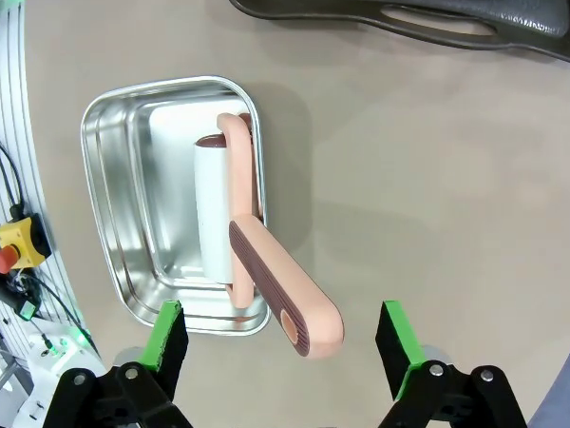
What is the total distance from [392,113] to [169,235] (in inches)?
8.20

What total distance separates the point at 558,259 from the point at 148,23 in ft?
1.358

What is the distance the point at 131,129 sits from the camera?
0.254 meters

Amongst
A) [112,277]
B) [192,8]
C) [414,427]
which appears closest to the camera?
[414,427]

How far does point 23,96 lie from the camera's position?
0.409 metres

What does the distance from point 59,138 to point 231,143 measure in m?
0.196

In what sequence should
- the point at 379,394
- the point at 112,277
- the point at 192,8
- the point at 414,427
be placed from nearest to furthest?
the point at 414,427 → the point at 192,8 → the point at 112,277 → the point at 379,394

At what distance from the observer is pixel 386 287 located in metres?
0.285

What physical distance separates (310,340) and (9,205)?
631mm

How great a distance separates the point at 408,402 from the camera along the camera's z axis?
0.078 metres

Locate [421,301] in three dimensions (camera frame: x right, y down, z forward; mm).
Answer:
(122, 77, 286)

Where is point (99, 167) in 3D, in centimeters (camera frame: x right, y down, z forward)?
(-13.5, -3.4, 22.5)

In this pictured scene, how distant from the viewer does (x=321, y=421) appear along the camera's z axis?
0.363m

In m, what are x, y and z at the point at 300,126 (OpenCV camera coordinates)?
(0.011, -0.063, 0.245)

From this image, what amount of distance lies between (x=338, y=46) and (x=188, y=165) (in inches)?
5.72

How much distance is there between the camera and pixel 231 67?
0.235 m

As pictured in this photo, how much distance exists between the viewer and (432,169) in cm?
24.4

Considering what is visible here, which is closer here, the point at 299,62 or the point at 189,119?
the point at 299,62

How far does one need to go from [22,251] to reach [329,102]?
0.524 m

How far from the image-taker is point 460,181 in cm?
24.4

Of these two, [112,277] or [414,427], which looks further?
[112,277]

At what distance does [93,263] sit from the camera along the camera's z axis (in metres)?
0.316

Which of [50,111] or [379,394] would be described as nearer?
[50,111]
